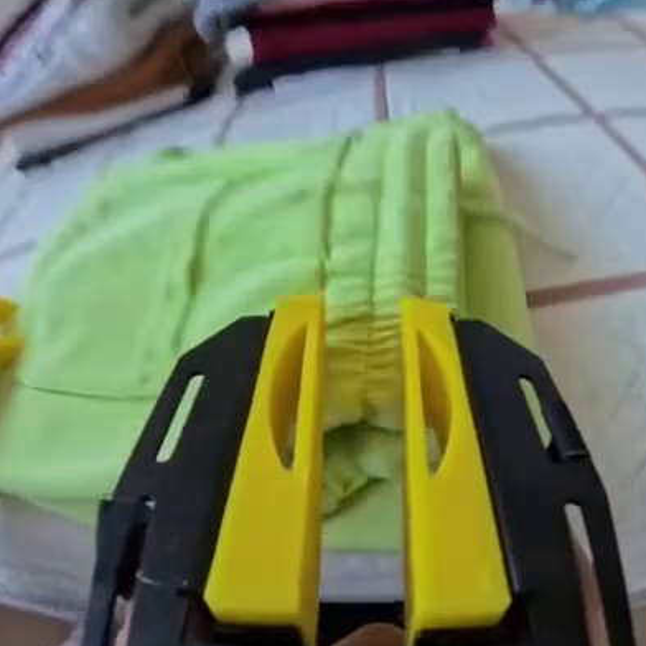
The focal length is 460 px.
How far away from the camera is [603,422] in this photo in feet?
0.678

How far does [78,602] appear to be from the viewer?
305mm

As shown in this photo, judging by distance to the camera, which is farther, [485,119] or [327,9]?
[327,9]

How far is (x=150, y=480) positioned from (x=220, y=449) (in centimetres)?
1.4

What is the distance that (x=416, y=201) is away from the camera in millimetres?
247

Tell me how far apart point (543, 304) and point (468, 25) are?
0.484 m

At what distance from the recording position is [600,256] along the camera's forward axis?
26.4cm

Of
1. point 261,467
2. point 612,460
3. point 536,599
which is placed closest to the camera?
point 536,599

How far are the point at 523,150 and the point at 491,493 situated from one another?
383 mm

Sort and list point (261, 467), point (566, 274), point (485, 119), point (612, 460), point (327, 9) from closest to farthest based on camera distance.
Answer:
point (261, 467)
point (612, 460)
point (566, 274)
point (485, 119)
point (327, 9)

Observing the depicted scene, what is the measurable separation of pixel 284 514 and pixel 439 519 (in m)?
0.025

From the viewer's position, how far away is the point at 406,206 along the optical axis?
0.241m

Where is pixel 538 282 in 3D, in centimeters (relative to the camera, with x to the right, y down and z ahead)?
(13.2, -2.7, 26.4)

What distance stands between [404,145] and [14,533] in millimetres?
406

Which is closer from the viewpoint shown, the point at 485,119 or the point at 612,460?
the point at 612,460

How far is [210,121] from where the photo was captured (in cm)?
68.1

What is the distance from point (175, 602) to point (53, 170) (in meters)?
0.903

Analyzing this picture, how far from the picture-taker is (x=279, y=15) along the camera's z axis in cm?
57.0

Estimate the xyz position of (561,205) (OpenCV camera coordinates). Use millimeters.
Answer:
(174, -90, 307)

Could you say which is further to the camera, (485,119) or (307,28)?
(307,28)

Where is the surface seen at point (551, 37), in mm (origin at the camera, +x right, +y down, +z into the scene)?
(355, -473, 610)

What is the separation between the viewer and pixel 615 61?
0.489m

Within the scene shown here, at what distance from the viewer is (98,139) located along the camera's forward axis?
73.1cm
